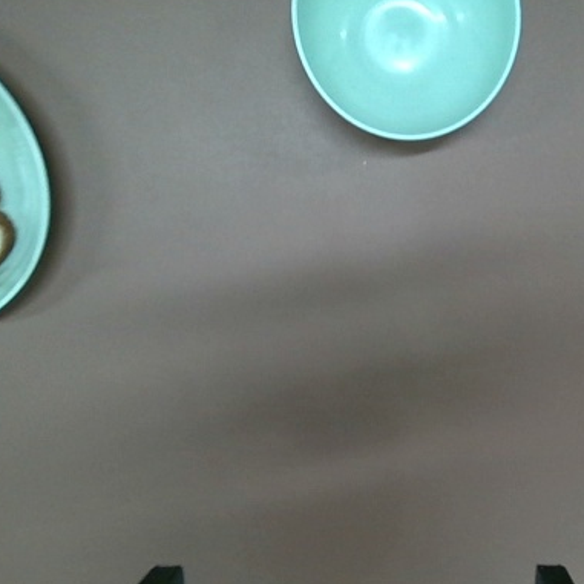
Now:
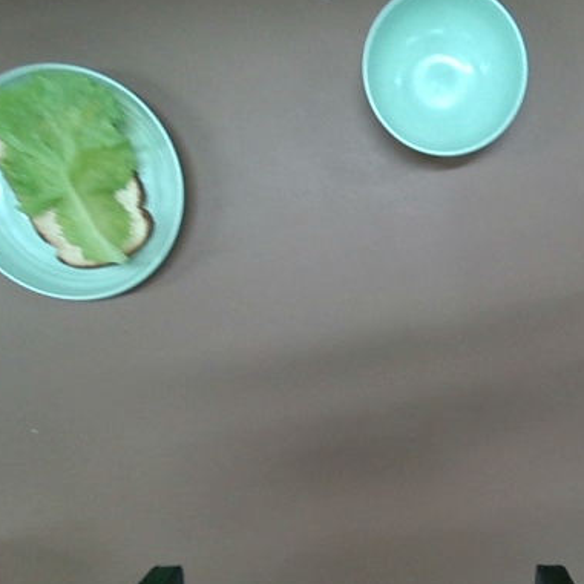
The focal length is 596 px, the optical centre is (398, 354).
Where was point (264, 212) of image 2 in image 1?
[168, 213]
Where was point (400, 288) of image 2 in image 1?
[353, 310]
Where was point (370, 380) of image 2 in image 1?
[317, 425]
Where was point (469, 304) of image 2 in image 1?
[442, 328]
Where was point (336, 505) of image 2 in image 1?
[280, 574]
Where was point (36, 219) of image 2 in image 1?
out of view
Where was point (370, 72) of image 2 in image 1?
[303, 21]
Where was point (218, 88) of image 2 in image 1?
[92, 40]
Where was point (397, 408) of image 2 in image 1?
[353, 458]
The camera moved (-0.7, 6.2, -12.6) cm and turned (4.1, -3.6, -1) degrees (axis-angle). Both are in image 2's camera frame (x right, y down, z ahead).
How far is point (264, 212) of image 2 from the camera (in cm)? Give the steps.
Same point in image 1: (168, 213)
Lens distortion: small
Corrected for the turn = (168, 213) rotated by (-4.1, 3.6, 1) degrees = (215, 256)
Shift in x = 215 - 264 = -49 px
Pixels from centre = 215 - 398 = -183 px
Depth = (focal length × move right - pixels from centre × move ahead) / shift = (596 × (-0.7) - (-183) × (-12.6)) / (-49) = (-417.2 - 2305.8) / (-49) = -2723 / (-49) = 55.6 cm
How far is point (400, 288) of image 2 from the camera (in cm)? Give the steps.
Same point in image 1: (353, 310)
Lens distortion: small
Corrected for the turn = (353, 310) rotated by (-4.1, 3.6, 1) degrees = (391, 352)
Shift in y = 352 - 288 = 64 px
Pixels from centre = 352 - 354 = -2 px
Depth = (focal length × move down - pixels from centre × move ahead) / shift = (596 × 6.2 - (-2) × (-12.6)) / 64 = (3695.2 - 25.2) / 64 = 3670 / 64 = 57.3 cm
